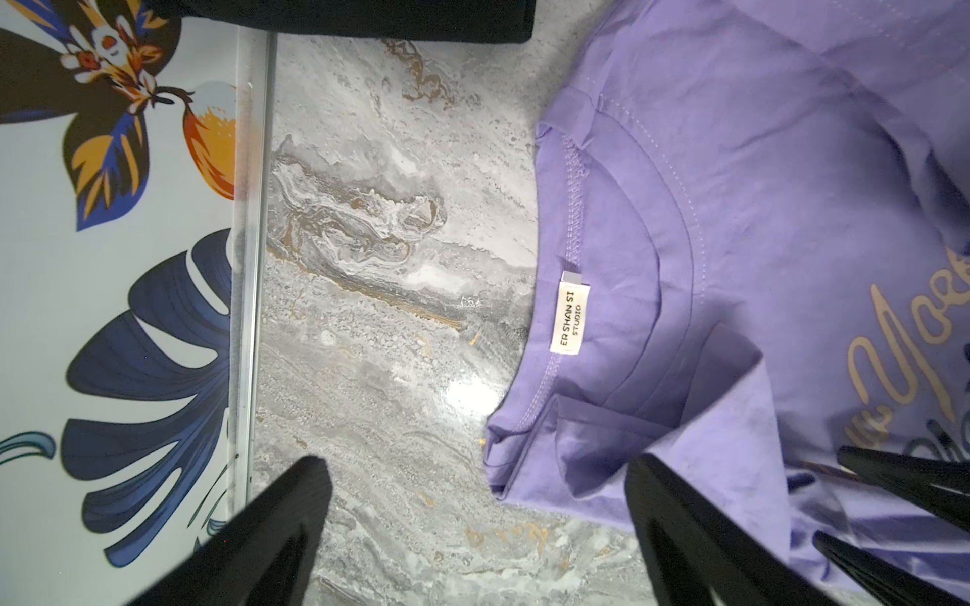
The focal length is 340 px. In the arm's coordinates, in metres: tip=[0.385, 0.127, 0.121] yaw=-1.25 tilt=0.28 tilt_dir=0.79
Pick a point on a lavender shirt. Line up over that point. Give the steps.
Lavender shirt: at (753, 160)
Spot straight below the gripper: (502, 331)
Offset right in the picture ~ 0.121 m
Offset up in the picture ~ 0.089 m
Picture right, in the arm's axes = (cos(yaw), sin(yaw)) = (cos(-1.25), sin(-1.25)) = (0.315, -0.949)
Picture up, in the arm's axes = (-sin(yaw), cos(yaw)) = (0.949, 0.315)
Move = offset right * picture right + offset up * picture up = 0.121 * (0.315, -0.949) + 0.089 * (0.949, 0.315) = (0.123, -0.087) m
Target = tip + move = (0.385, 0.127) + (0.123, -0.087) = (0.508, 0.040) m
Length of the move = sqrt(0.123**2 + (-0.087)**2) = 0.151 m
Lined up before the move (within 0.02 m)? 0.151 >= 0.02, so no
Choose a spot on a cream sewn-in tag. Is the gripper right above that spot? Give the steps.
Cream sewn-in tag: at (574, 291)
Spot straight below the gripper: (502, 331)
Offset right in the picture ~ 0.040 m
Offset up in the picture ~ 0.025 m
Picture right, in the arm's axes = (cos(yaw), sin(yaw)) = (cos(-1.25), sin(-1.25)) = (0.315, -0.949)
Picture up, in the arm's axes = (-sin(yaw), cos(yaw)) = (0.949, 0.315)
Move = offset right * picture right + offset up * picture up = 0.040 * (0.315, -0.949) + 0.025 * (0.949, 0.315) = (0.036, -0.030) m
Target = tip + move = (0.385, 0.127) + (0.036, -0.030) = (0.421, 0.097) m
Length of the move = sqrt(0.036**2 + (-0.030)**2) = 0.047 m
Lined up (within 0.02 m)? 0.047 >= 0.02, so no
